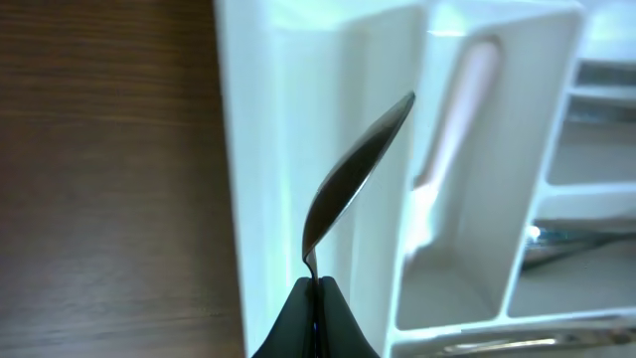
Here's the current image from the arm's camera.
1. I need the actual distance from the point at (159, 18) to the point at (512, 26), not the on-screen one.
193 millimetres
2. Depth reading at the point at (159, 18)?
176 millimetres
3. Does the point at (504, 113) lie beyond 300 millimetres of the camera? True or false?
false
4. Taking 100 millimetres as the threshold, is the point at (485, 133) beyond it from the camera? True or false?
true
5. Which is further off, the point at (78, 269) or the point at (512, 26)?
the point at (78, 269)
6. In this image, is the point at (337, 124) over 100 millimetres away from the camera? True or false?
true
